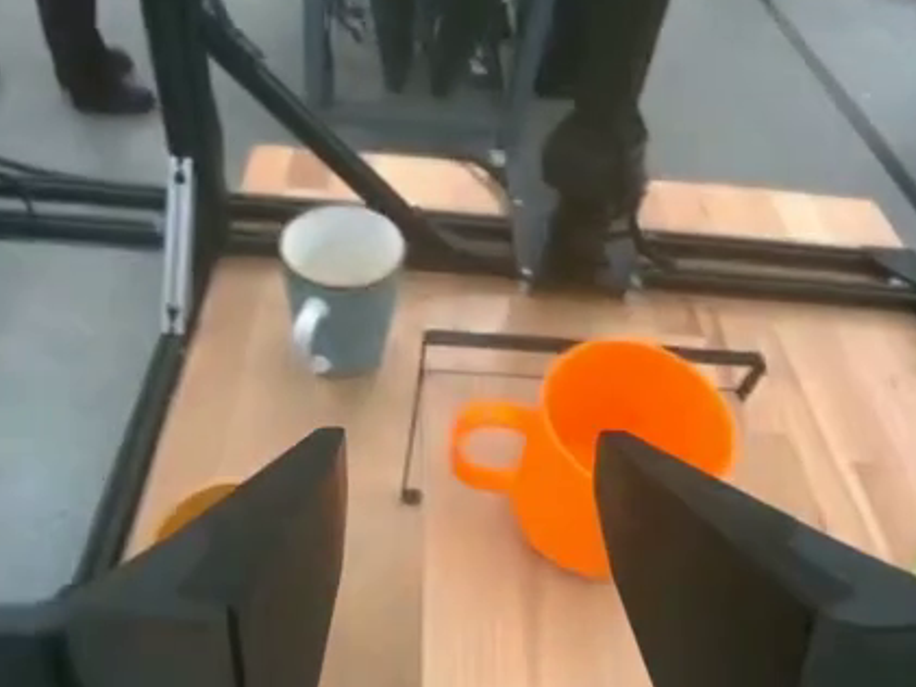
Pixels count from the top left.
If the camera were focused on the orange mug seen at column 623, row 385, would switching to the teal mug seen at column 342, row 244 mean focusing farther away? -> yes
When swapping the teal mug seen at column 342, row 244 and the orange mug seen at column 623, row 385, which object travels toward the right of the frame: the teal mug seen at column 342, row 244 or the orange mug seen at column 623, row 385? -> the teal mug
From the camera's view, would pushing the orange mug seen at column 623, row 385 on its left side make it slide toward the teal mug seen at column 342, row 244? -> no
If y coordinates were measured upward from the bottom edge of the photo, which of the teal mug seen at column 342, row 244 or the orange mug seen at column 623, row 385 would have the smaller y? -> the orange mug
